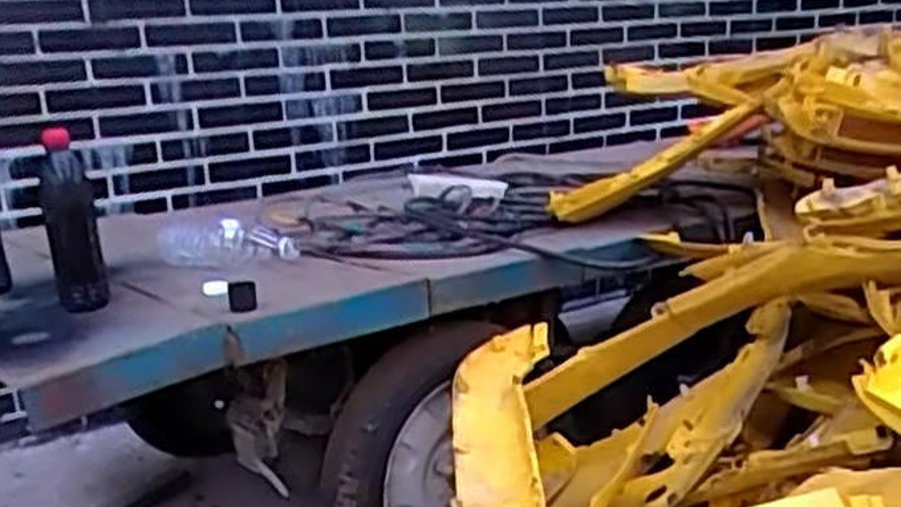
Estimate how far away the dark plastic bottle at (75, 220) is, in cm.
122.6
